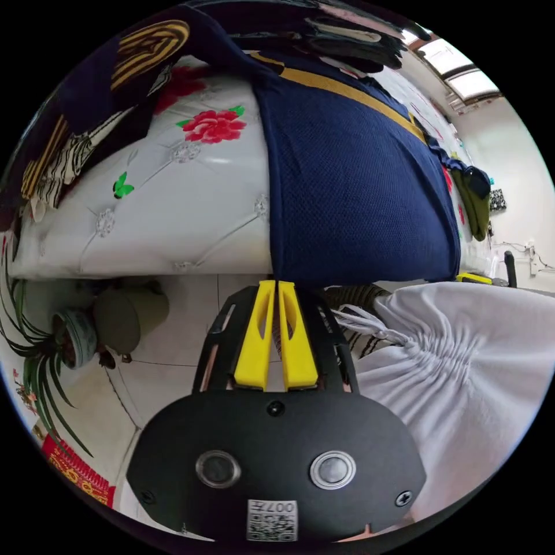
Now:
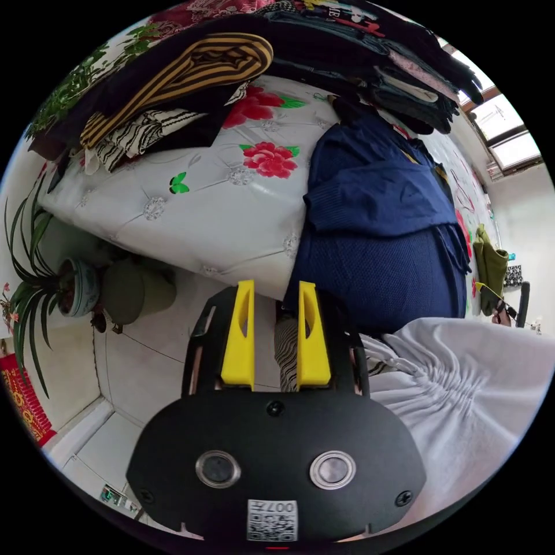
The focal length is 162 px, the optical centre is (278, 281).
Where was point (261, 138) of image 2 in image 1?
[199, 109]
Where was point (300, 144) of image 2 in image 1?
[243, 102]
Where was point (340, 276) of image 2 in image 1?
[328, 227]
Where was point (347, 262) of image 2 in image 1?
[331, 210]
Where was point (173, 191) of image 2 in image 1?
[118, 196]
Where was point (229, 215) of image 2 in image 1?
[184, 198]
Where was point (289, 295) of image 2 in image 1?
[274, 264]
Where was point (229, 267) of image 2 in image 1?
[202, 255]
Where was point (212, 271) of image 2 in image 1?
[186, 266]
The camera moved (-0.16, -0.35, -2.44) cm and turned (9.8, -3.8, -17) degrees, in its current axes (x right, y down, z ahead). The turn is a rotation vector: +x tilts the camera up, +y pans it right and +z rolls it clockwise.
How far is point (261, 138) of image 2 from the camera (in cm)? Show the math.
Same point in image 1: (199, 109)
Lens distortion: too large to triangulate
Estimated depth ≈ 19.8 cm
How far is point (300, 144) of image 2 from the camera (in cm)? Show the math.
Same point in image 1: (243, 102)
Lens distortion: too large to triangulate
Estimated depth ≈ 21.0 cm
